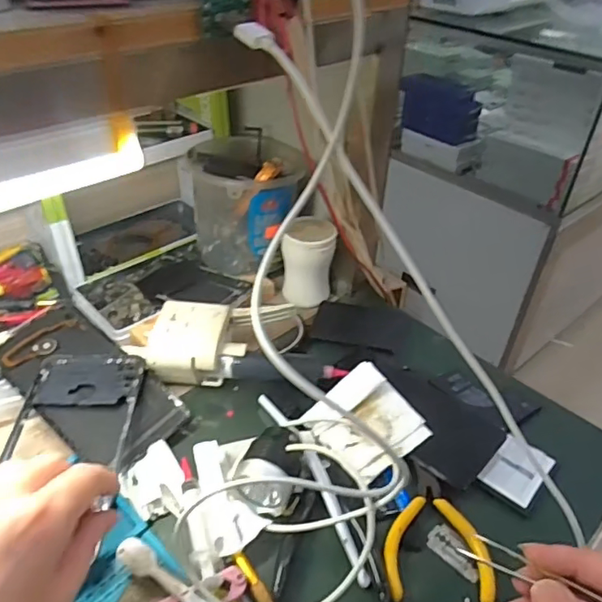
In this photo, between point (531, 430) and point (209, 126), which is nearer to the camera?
point (531, 430)

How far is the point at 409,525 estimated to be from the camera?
0.372 metres

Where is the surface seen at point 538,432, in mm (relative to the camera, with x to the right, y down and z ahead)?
(196, 108, 444)

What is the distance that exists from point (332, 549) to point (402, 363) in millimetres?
189

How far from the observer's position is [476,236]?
1.176 meters

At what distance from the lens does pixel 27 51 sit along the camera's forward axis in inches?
10.46

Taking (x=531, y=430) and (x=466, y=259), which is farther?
(x=466, y=259)

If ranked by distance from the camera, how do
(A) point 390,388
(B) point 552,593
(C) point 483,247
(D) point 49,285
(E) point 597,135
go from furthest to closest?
(C) point 483,247 → (E) point 597,135 → (D) point 49,285 → (A) point 390,388 → (B) point 552,593

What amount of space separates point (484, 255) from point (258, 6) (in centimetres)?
96.5

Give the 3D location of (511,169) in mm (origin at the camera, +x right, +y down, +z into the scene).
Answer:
(403, -251, 1029)

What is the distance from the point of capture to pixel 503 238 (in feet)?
3.688

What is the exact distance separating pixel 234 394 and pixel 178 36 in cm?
28.8

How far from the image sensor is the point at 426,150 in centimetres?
118.4

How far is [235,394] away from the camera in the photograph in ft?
1.558

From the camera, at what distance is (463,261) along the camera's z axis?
1.222m

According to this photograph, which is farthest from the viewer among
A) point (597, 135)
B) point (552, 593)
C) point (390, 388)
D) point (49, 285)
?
point (597, 135)

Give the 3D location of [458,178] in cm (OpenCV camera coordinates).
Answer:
(34.1, -26.4, 115.9)

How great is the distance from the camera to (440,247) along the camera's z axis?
1.257 meters

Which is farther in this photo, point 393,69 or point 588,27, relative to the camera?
point 588,27

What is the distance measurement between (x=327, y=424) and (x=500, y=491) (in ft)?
0.452

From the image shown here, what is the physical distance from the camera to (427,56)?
1784 mm

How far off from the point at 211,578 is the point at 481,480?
20.9 centimetres

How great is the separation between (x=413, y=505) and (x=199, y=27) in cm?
34.0
